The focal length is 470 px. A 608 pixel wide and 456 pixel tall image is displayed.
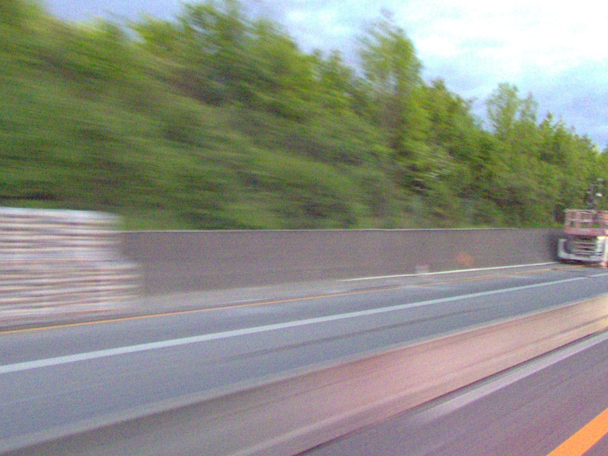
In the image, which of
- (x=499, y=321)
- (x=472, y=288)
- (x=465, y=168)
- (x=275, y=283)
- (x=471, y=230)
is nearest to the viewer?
(x=499, y=321)

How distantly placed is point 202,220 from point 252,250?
2029 millimetres

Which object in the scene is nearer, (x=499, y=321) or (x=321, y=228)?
(x=499, y=321)

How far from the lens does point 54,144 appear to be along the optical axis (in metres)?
10.2

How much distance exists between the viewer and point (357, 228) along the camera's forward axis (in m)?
15.6

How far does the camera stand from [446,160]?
87.1ft

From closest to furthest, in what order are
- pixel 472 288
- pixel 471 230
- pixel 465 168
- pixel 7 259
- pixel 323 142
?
pixel 7 259 → pixel 472 288 → pixel 323 142 → pixel 471 230 → pixel 465 168

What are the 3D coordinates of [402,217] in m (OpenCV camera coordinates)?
(4.40, -0.44, 21.53)

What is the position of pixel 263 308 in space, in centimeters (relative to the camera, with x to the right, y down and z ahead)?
(-84, 158, 950)

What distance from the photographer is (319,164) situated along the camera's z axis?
17.0 meters

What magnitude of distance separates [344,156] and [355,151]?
9.11 feet

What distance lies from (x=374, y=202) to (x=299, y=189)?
5749 millimetres

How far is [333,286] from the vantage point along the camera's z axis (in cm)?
1305

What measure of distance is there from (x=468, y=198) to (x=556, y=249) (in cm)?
597

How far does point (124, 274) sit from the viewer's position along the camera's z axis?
324 inches

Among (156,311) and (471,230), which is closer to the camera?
(156,311)

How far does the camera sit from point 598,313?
7.93 metres

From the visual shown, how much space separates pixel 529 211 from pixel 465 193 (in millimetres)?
5019

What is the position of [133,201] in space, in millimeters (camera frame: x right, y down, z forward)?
(-4417, -657, 11831)

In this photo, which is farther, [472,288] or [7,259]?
[472,288]

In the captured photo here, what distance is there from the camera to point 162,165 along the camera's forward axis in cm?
1242

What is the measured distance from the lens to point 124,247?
9.83 meters

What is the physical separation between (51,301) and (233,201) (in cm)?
750
